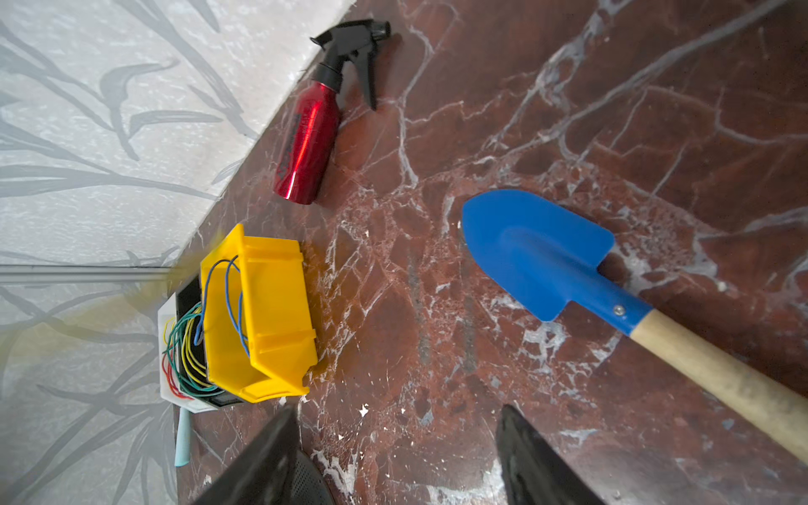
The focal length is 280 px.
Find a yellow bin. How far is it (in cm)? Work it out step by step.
Location: (284, 337)
Opposite edges: (250, 236), (265, 399)
Apparent span = √((265 − 250)² + (399 − 236)²) = 164 px
True span ≈ 18.6 cm
Depth = focal length × true span ÷ apparent span = 280 × 18.6 ÷ 164 = 31.8 cm
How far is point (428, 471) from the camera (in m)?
0.234
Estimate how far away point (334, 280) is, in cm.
32.3
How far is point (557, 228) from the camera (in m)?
0.176
